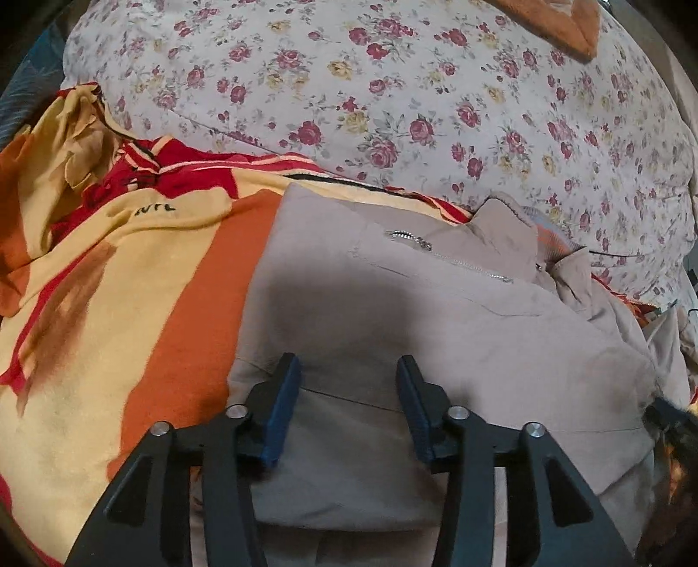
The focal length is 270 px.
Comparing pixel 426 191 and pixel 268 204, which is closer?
pixel 268 204

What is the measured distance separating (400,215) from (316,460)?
0.619ft

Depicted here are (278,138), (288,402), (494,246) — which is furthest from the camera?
(278,138)

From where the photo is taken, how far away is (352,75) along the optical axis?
0.205m

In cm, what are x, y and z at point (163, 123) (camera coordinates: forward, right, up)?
(21.3, -22.0, 20.0)

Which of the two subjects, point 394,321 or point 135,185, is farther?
point 135,185

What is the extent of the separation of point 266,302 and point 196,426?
2.85 inches

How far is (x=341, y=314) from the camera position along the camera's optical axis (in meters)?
0.133

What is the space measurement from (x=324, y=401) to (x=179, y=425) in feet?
0.218

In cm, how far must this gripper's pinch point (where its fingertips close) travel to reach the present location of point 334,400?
2.5

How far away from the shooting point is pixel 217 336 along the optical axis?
12.3 cm

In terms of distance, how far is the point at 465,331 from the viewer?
0.141 metres

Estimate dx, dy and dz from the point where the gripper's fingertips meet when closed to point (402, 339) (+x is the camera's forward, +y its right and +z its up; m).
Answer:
(0.001, 0.027, 0.011)

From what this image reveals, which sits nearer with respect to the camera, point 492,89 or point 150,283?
point 150,283

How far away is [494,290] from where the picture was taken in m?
0.164

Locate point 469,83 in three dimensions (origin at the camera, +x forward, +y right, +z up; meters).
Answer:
(0.204, 0.131, 0.227)

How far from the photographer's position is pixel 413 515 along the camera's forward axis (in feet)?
0.256

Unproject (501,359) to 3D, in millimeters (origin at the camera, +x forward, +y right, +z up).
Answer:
(134, 88, -39)

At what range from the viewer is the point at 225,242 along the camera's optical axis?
16.6 centimetres

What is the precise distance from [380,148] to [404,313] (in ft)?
0.596

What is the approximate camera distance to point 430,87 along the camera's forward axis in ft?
0.682

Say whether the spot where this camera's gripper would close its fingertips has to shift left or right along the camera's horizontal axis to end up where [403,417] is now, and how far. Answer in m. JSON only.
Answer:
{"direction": "right", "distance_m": 0.024}

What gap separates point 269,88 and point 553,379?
0.351m

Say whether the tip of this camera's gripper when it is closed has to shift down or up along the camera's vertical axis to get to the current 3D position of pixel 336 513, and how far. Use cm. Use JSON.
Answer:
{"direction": "down", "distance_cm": 5.0}

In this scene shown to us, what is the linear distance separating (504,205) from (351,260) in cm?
18.6

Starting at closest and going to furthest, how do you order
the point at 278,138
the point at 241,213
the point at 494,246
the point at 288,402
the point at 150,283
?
the point at 288,402 < the point at 150,283 < the point at 241,213 < the point at 494,246 < the point at 278,138

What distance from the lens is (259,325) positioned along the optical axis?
0.124m
